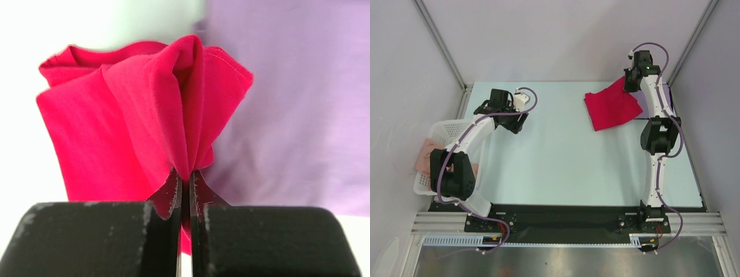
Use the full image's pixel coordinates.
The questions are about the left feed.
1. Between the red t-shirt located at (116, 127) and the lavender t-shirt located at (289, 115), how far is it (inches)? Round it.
8
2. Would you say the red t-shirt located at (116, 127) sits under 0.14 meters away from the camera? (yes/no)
no
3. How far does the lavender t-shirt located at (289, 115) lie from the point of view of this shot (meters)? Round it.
0.25
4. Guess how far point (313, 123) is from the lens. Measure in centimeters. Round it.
25
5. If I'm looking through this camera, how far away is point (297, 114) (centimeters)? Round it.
25
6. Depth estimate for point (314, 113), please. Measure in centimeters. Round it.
25
